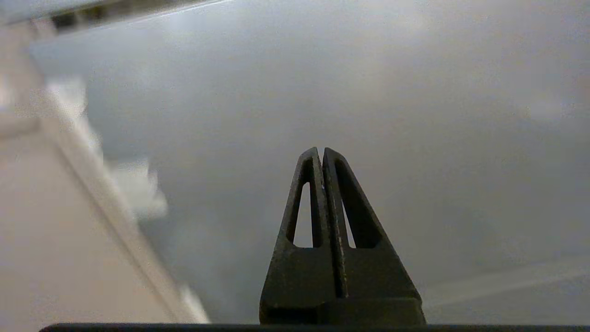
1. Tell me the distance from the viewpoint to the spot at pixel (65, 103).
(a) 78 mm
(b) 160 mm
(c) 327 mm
(c) 327 mm
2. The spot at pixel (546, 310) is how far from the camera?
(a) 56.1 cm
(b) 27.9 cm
(a) 56.1 cm
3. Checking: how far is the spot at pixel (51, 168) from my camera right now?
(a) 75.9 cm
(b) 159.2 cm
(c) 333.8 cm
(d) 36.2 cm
(d) 36.2 cm
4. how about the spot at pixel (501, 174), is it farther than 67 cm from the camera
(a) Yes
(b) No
(b) No
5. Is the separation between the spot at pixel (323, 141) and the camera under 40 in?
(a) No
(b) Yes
(b) Yes
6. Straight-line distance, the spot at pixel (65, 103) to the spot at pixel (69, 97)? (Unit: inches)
0.3 in
